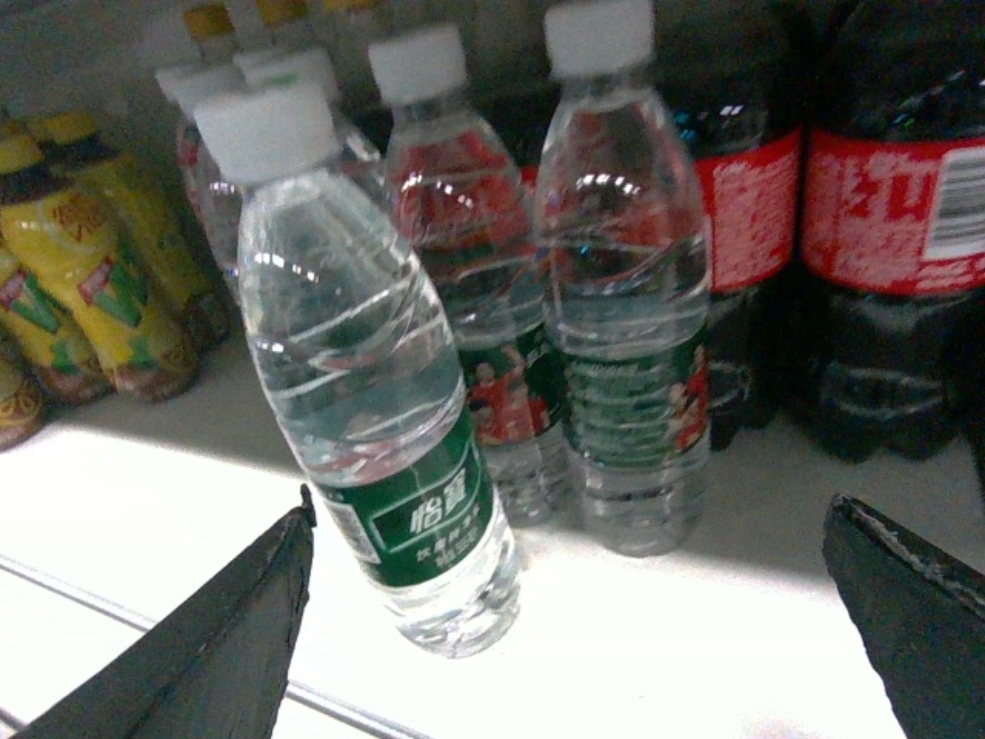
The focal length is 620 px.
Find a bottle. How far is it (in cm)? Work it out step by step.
Position in the image: (343, 316)
Edges: (267, 401), (451, 340)
Apparent size = √((451 − 267)² + (401 − 340)²) = 194 px
Real size ≈ 5.9 cm
Depth = focal length × real size / apparent size = 620 × 5.9 / 194 = 18.9 cm
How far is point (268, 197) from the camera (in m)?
0.160
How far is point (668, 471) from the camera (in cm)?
26.2
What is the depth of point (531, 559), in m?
0.306
